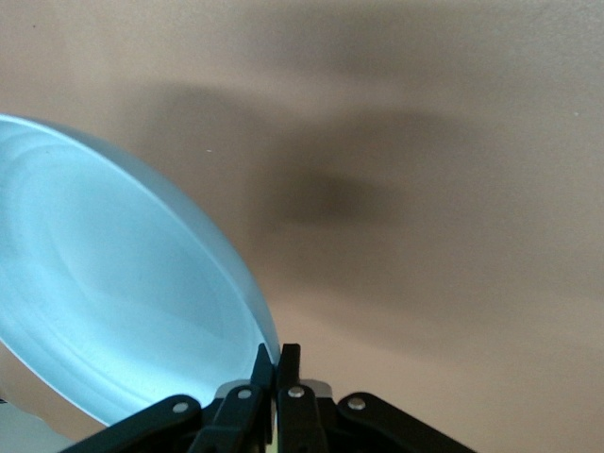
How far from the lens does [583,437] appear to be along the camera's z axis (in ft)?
0.966

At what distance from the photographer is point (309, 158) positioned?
0.265m

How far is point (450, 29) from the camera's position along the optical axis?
197mm

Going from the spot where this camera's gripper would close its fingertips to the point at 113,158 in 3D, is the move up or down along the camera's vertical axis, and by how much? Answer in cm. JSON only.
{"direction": "up", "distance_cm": 8.4}

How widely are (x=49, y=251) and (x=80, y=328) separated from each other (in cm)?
5.1

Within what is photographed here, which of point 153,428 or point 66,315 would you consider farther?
point 66,315

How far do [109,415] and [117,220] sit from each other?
0.118 m

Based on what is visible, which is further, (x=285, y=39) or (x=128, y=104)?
(x=128, y=104)

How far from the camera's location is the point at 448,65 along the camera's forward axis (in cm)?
20.5

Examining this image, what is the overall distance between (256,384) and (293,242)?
0.620 ft

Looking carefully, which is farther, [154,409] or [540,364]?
[540,364]

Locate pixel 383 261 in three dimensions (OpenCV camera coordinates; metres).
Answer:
(0.061, 0.026, 0.284)

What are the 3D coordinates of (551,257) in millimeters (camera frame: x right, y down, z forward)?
(160, 19, 235)

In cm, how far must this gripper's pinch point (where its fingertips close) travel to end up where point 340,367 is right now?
21.8

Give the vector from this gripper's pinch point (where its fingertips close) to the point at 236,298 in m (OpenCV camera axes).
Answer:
(-0.022, -0.026, 0.012)

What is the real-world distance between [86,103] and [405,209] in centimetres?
28.9

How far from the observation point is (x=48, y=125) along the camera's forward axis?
134 millimetres

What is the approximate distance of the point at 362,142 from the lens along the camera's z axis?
9.64 inches

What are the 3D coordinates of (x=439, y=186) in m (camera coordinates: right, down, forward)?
(0.089, -0.027, 0.240)

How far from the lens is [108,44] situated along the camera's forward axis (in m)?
0.283

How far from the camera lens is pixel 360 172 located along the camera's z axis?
10.08 inches

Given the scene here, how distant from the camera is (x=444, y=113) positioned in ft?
0.716

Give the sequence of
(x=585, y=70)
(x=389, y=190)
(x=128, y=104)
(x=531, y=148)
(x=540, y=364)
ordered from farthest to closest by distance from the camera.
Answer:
(x=128, y=104)
(x=540, y=364)
(x=389, y=190)
(x=531, y=148)
(x=585, y=70)

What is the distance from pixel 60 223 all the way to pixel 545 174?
271 mm

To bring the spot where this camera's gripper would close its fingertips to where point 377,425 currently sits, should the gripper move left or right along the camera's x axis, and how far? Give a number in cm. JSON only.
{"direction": "right", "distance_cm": 3.1}

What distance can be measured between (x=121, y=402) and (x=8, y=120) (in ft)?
0.535

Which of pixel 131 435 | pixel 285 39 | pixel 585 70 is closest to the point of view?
pixel 131 435
